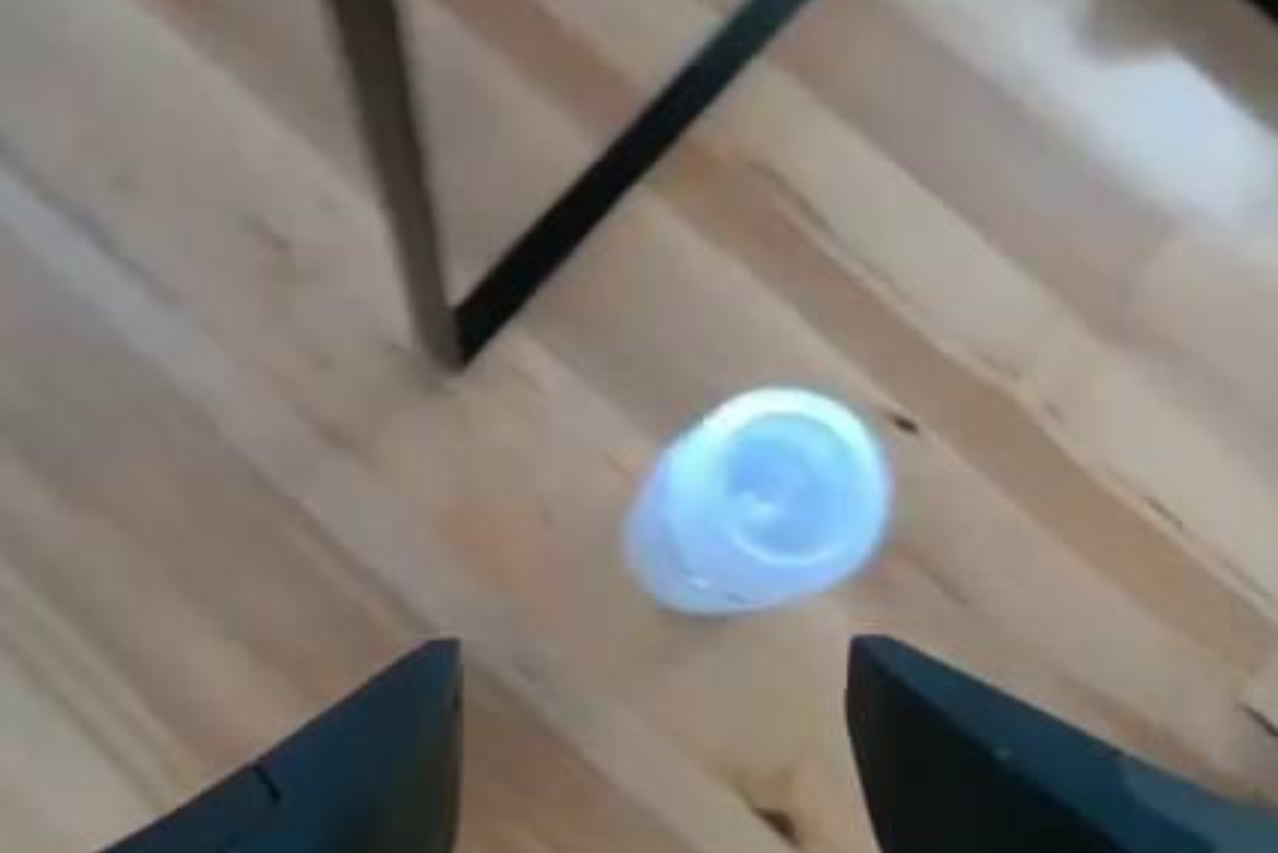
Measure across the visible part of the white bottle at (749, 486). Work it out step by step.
Actual span ≈ 3.1 cm
Endpoints: (723, 406), (787, 599)
Span in the image = sqrt((787 - 723)^2 + (599 - 406)^2) = 203 px
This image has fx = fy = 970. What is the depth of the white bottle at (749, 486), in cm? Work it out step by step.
Distance from the camera = focal length * actual span / span in the image = 970 * 3.1 / 203 = 14.8 cm
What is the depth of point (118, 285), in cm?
20.2
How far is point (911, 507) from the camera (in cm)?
21.6
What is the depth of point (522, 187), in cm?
21.5
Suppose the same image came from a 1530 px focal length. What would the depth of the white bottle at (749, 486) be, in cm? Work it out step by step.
Distance from the camera = focal length * actual span / span in the image = 1530 * 3.1 / 203 = 23.4 cm
